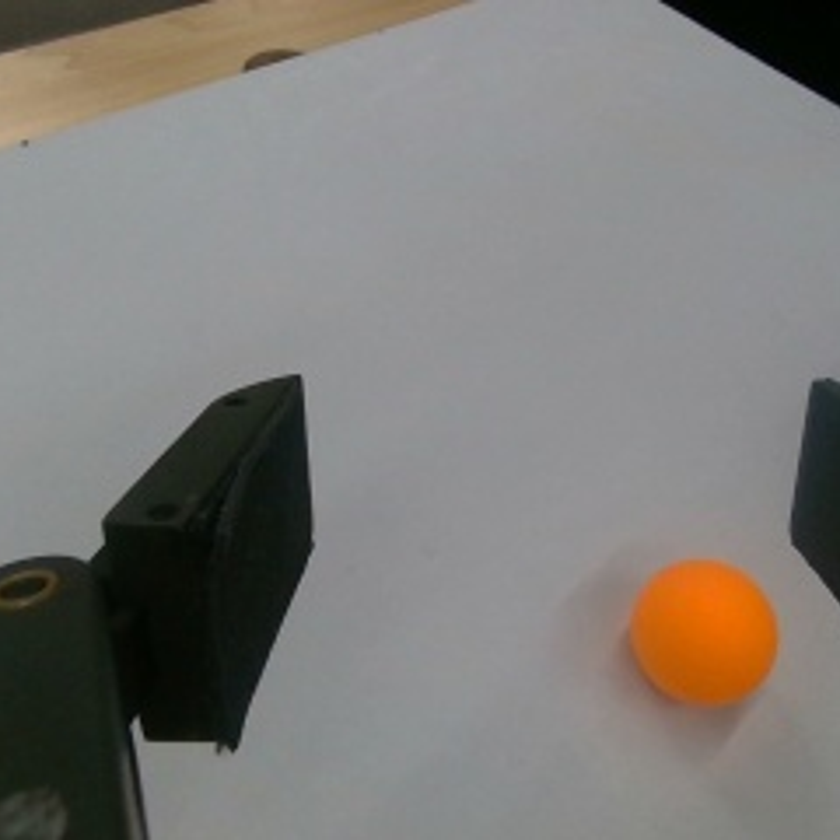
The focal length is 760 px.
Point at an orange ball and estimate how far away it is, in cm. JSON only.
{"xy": [705, 635], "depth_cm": 20.1}
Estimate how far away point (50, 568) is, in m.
0.070
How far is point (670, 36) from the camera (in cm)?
47.7
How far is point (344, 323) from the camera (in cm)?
29.1
